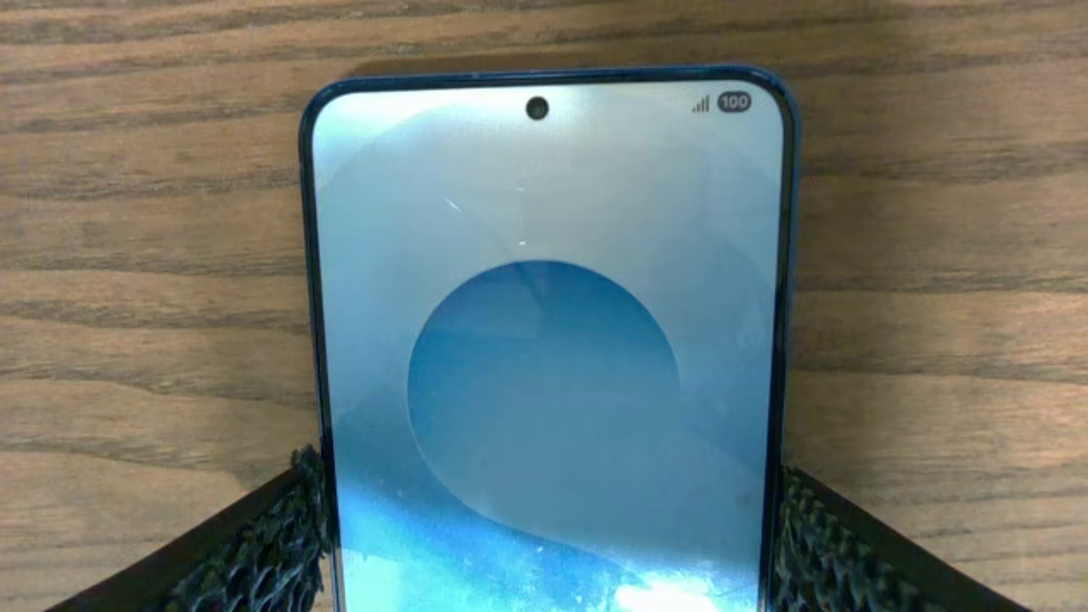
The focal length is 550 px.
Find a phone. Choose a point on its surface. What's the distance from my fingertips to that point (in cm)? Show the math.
Where the fingertips would meet: at (542, 502), depth: about 9.5 cm
Phone: at (549, 209), depth: about 8.5 cm
Forward = object depth - fingertip depth = 8.5 - 9.5 = -1.0 cm
Right of the fingertips: about 0.1 cm
Down from the fingertips: about -4.9 cm
Distance = sqrt(forward^2 + right^2 + down^2) = sqrt((-1.0)^2 + 0.1^2 + (-4.9)^2) = 5.0 cm
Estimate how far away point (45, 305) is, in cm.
10.1
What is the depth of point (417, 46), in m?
0.09
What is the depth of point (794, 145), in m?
0.08
